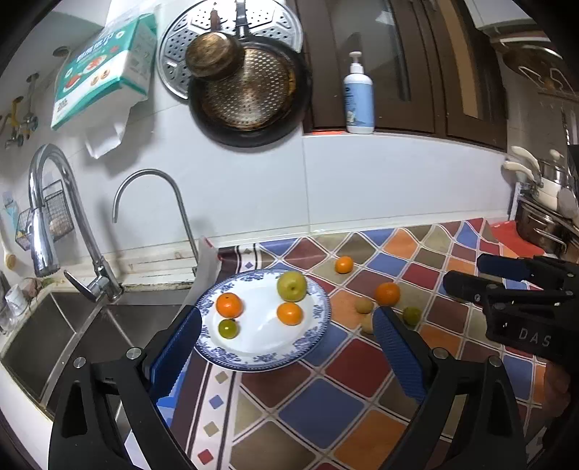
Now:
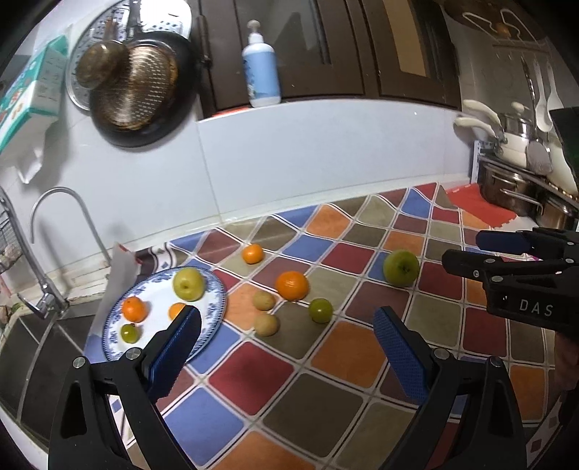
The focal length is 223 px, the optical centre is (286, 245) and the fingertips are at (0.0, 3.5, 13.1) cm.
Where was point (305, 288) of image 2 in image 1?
[399, 297]
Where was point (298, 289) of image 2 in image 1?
[395, 297]
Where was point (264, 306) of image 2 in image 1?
[365, 310]
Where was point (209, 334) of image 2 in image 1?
[322, 331]
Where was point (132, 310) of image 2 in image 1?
[230, 305]
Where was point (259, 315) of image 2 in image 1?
[360, 318]
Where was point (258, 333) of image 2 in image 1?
[364, 331]
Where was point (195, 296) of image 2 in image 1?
[299, 297]
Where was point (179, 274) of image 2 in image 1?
[286, 276]
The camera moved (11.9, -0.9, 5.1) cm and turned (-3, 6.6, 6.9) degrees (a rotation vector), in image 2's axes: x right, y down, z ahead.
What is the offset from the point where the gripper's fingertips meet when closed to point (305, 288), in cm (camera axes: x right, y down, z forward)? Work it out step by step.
Match in image 1: (399, 297)
Lens distortion: too large to triangulate
Estimated depth ≈ 27.1 cm
Right of the camera = (x - centre x) · depth / focal length = (305 - 286) · 27.1 / 223 = 2.3 cm
Down from the camera = (y - centre y) · depth / focal length = (288 - 245) · 27.1 / 223 = 5.2 cm
Offset = (right, down, depth) - fingertips = (2.3, 5.2, 27.1) - (0.0, 3.5, 13.1) = (2.3, 1.7, 14.0) cm
Would closing now pinch that exact spot? no
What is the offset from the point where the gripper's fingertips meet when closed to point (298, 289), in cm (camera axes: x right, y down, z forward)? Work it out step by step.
Match in image 1: (395, 297)
Lens distortion: too large to triangulate
Estimated depth ≈ 26.6 cm
Right of the camera = (x - centre x) · depth / focal length = (298 - 286) · 26.6 / 223 = 1.4 cm
Down from the camera = (y - centre y) · depth / focal length = (289 - 245) · 26.6 / 223 = 5.2 cm
Offset = (right, down, depth) - fingertips = (1.4, 5.2, 26.6) - (0.0, 3.5, 13.1) = (1.4, 1.7, 13.5) cm
Would closing now pinch that exact spot? no
